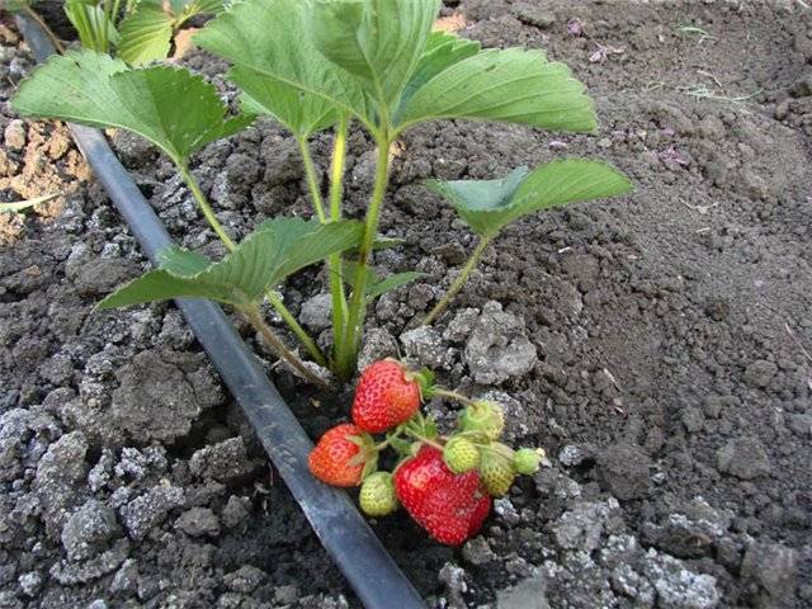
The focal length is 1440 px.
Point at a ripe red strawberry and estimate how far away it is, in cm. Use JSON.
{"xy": [442, 497], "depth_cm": 48.3}
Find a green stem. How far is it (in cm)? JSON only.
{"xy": [335, 217], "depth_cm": 54.3}
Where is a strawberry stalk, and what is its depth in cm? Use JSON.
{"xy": [364, 263], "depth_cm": 52.1}
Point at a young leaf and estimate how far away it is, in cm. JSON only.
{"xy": [240, 264], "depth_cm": 46.4}
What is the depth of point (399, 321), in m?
0.584
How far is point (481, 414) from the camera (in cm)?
48.7
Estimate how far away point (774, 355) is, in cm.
57.8
